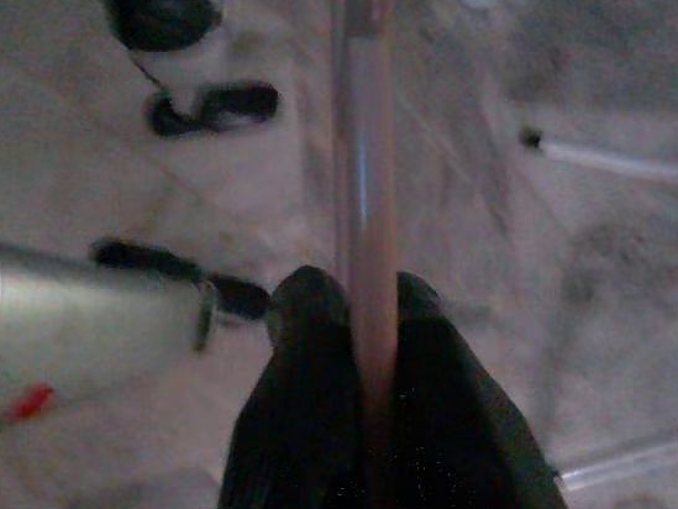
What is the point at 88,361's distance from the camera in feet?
0.732

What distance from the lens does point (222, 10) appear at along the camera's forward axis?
38.2 cm

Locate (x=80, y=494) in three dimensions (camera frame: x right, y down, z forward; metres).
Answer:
(-0.359, 0.334, 0.669)

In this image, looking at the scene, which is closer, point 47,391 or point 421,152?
point 47,391

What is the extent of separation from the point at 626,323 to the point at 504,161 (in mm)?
300

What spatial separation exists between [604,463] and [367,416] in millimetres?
808

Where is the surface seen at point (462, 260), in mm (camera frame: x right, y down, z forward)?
(180, 8, 739)

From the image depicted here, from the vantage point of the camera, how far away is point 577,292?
751mm

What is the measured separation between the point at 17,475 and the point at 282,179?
554 millimetres

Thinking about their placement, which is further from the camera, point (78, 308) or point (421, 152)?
point (421, 152)

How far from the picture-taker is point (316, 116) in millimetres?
738

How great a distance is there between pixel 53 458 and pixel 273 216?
1.500 ft

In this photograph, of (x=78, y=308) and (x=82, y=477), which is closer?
(x=78, y=308)

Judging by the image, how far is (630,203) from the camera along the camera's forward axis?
0.775 meters

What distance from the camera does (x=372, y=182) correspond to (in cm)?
6.5

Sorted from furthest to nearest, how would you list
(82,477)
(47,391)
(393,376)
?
(82,477)
(47,391)
(393,376)

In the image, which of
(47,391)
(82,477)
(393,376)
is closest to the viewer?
(393,376)

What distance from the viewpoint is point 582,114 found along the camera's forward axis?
0.783 metres

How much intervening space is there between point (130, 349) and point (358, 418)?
22.5 centimetres

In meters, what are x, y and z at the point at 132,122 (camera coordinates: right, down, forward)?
(-0.303, -0.193, 0.720)

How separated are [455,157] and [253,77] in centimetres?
32.1

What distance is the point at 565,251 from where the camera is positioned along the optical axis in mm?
756

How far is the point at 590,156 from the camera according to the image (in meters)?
0.748
